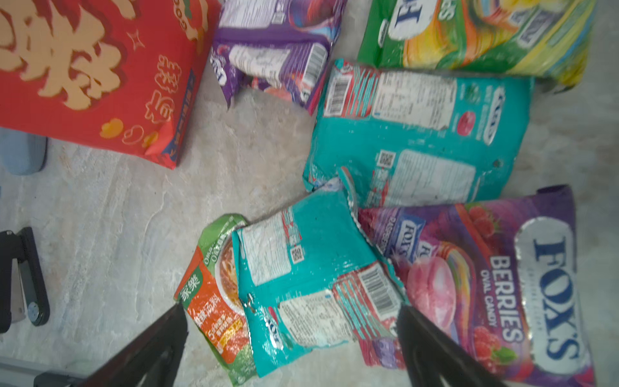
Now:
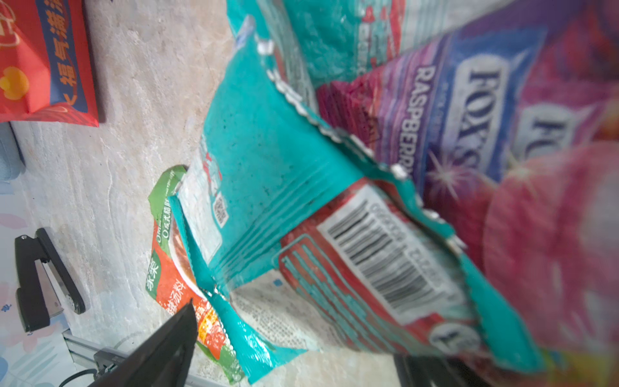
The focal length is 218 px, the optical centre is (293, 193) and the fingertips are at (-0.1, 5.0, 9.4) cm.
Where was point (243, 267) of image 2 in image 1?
[303, 286]
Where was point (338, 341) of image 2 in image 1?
[348, 331]
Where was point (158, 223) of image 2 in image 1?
[207, 249]
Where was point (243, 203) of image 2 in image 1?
[318, 255]
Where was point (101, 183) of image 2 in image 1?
[147, 206]
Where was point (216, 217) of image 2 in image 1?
[291, 257]
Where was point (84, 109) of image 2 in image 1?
[174, 159]
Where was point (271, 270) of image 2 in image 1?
[326, 289]
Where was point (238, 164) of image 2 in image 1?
[319, 237]
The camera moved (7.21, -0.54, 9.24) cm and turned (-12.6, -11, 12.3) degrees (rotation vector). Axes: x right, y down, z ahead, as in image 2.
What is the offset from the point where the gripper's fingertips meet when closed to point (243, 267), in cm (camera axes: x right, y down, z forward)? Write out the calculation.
Same point in image 1: (303, 286)
Lens distortion: small
With the camera's turn undone = (303, 286) rotated by (12.6, 11, -12.3) degrees = (358, 227)
Shift in x = 358 - 243 = 115 px
Pixels from centre = 358 - 293 = 65 px
Depth = (focal length * move right - pixels from centre * move ahead) / shift = (218 * 7.21 - 65 * 9.24) / 115 = (1571.78 - 600.6) / 115 = 971.18 / 115 = 8.4 cm
Right of the camera: about -1.9 cm
Down from the camera: about 2.7 cm
Offset = (right, down, depth) - fingertips = (-1.9, 2.7, 8.4) - (-0.1, 5.0, 9.4) = (-1.8, -2.3, -1.0) cm
Is that point where the fingertips would close? no
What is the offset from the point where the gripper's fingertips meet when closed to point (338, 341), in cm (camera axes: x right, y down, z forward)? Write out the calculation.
Same point in image 1: (348, 331)
Lens distortion: small, but non-square pixels can throw off triangulation
Depth by eye: about 7.8 cm
Right of the camera: about 1.6 cm
Down from the camera: about 5.0 cm
Offset = (right, down, depth) - fingertips = (1.6, 5.0, 7.8) - (-0.1, 5.0, 9.4) = (1.7, 0.0, -1.6) cm
Is that point where the fingertips would close? yes
